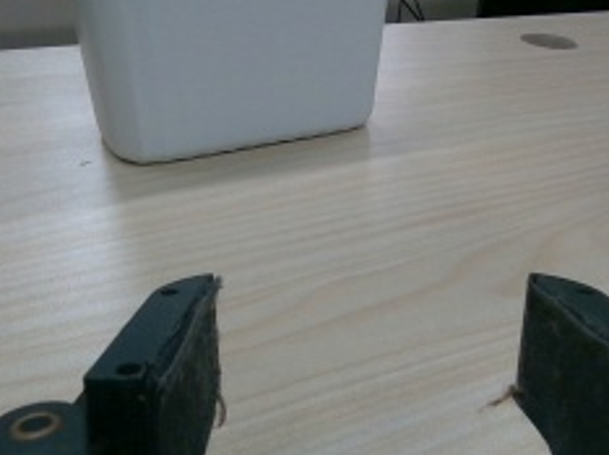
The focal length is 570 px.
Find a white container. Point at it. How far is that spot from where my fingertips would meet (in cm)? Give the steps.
Where the fingertips would meet: at (373, 311), depth: about 11.4 cm
White container: at (230, 45), depth: about 24.7 cm
Forward = object depth - fingertip depth = 24.7 - 11.4 = 13.3 cm
Right of the fingertips: about -5.1 cm
Down from the fingertips: about -10.8 cm
Distance = sqrt(forward^2 + right^2 + down^2) = sqrt(13.3^2 + (-5.1)^2 + (-10.8)^2) = 17.9 cm
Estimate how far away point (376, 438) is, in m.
0.150
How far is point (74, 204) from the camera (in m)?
0.236
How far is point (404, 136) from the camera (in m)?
0.313
